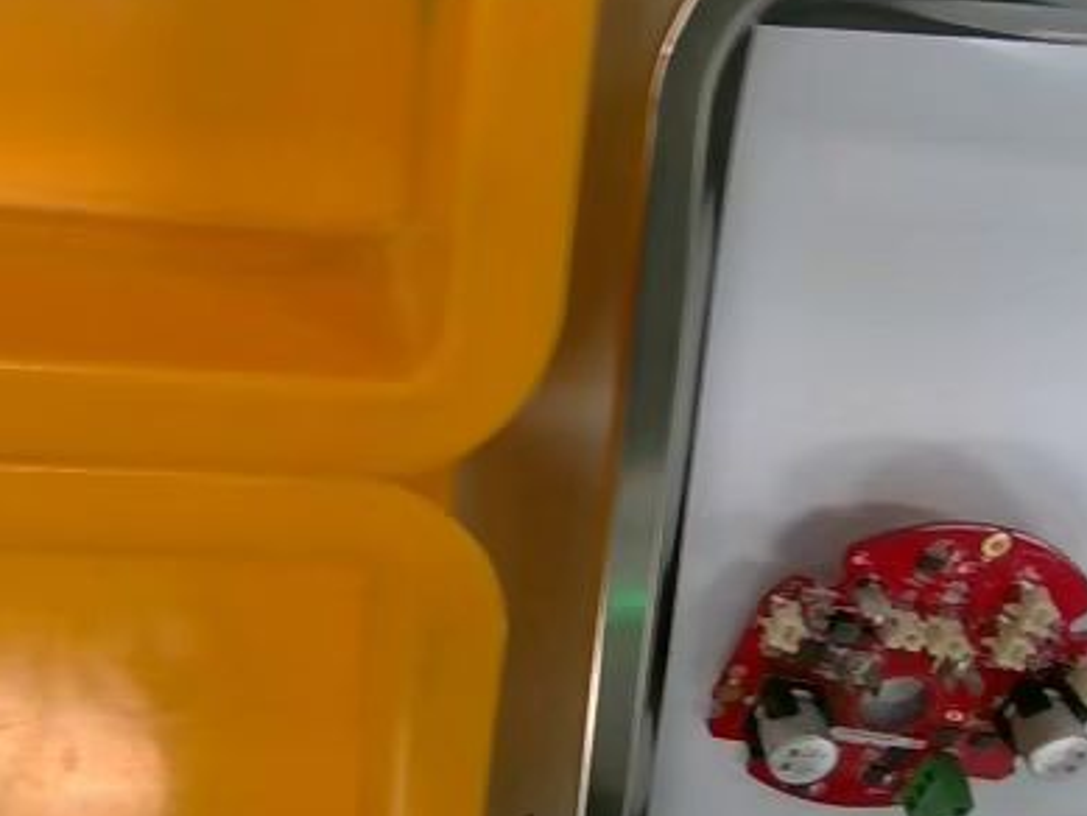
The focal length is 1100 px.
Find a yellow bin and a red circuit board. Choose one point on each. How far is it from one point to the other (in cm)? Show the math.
Yellow bin: pixel (68, 683), depth: about 24.1 cm
Red circuit board: pixel (906, 646), depth: about 24.6 cm
Gap across the image: about 18.6 cm
Depth gap = 24.6 - 24.1 = 0.5 cm
Total distance = sqrt(gap across the image^2 + depth gap^2) = sqrt(18.6^2 + 0.5^2) = 18.6 cm
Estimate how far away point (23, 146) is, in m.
0.202
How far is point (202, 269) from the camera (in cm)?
19.4
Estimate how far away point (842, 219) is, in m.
0.225
